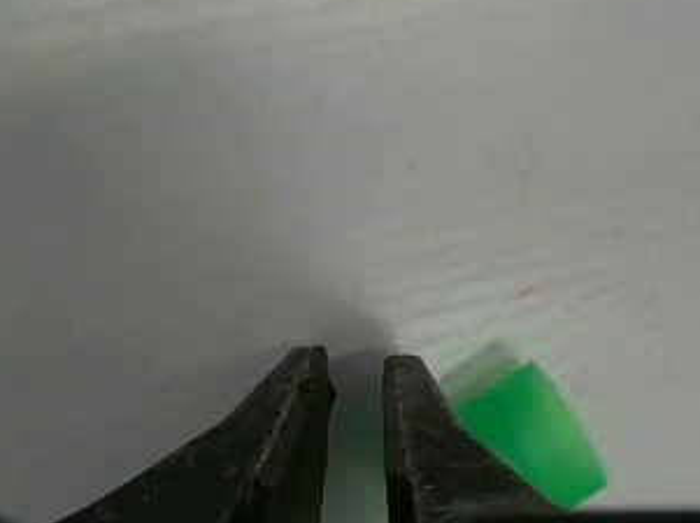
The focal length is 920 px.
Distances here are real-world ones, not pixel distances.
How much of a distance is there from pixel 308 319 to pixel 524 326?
3.8 centimetres

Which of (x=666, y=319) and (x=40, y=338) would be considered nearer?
(x=40, y=338)

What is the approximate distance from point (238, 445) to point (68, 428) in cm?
5.3

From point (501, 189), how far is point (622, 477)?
0.194 ft

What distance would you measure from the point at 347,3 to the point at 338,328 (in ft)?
0.170

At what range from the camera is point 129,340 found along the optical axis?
0.144 meters

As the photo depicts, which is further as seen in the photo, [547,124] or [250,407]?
[547,124]

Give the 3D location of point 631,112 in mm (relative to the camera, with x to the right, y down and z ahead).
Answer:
(48, -25, 154)

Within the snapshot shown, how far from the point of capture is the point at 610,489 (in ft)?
0.544

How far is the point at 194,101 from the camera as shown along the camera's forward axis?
0.459 ft

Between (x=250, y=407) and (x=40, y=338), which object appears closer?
(x=250, y=407)

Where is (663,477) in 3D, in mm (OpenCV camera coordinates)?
(59, 40, 168)

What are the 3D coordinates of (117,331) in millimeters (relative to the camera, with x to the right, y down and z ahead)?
(-36, 11, 143)

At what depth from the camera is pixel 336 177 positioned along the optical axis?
5.75 inches

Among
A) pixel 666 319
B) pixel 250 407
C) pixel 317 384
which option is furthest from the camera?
pixel 666 319

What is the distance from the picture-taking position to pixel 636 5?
151mm

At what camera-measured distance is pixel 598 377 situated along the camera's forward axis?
0.161 m

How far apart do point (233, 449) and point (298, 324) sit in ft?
0.161

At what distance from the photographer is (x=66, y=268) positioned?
14.0 centimetres

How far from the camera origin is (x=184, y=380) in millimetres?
147

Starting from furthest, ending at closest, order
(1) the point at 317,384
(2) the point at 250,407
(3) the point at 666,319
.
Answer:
(3) the point at 666,319, (1) the point at 317,384, (2) the point at 250,407

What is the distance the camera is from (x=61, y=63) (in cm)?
13.5

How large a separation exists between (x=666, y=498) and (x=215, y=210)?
3.90 inches
